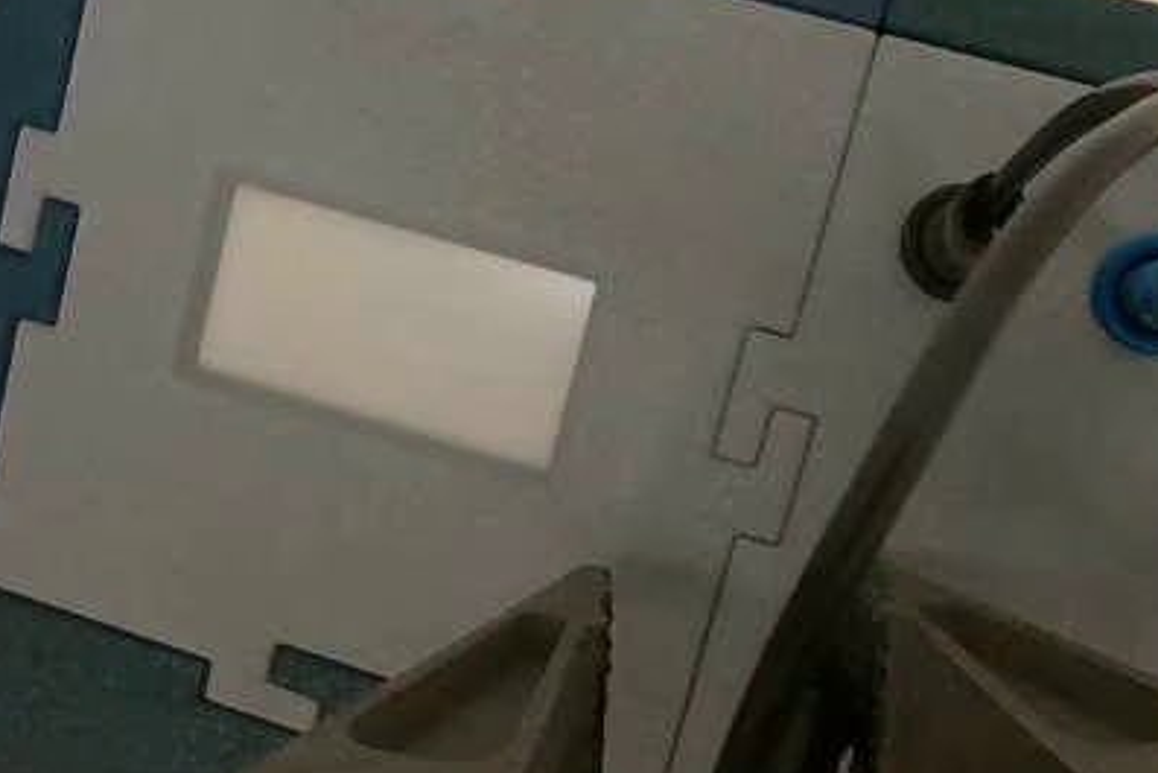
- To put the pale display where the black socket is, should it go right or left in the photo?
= right
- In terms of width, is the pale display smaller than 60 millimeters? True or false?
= true
